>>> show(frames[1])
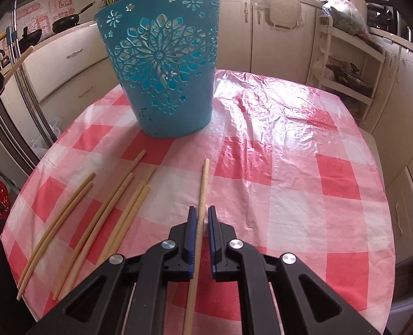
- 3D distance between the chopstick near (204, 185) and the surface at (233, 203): 1.2 inches
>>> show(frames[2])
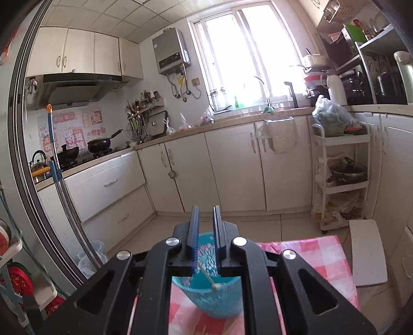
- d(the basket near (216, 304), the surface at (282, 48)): 77.6 inches
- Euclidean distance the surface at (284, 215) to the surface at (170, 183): 40.3 inches
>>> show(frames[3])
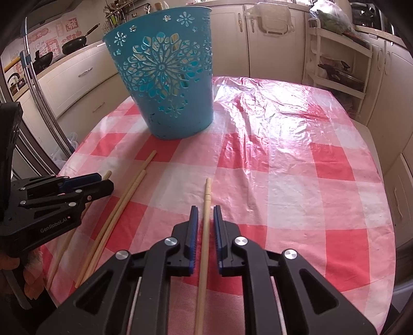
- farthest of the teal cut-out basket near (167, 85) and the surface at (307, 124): the surface at (307, 124)
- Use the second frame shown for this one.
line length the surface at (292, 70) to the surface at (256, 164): 44.3 inches
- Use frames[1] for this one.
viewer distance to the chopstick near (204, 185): 5.8 inches
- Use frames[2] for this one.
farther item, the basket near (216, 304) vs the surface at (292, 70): the surface at (292, 70)
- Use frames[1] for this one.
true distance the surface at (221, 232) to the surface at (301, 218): 3.0 inches
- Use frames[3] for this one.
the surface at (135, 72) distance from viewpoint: 5.0 inches
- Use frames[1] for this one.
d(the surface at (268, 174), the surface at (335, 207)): 3.0 inches
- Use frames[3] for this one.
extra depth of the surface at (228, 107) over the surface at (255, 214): 4.5 inches
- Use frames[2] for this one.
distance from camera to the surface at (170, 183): 55.6 inches
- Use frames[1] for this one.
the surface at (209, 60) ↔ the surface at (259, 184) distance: 5.1 inches
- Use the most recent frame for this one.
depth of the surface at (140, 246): 4.7 inches
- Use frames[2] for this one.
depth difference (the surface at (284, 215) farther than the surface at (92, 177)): 7.3 inches
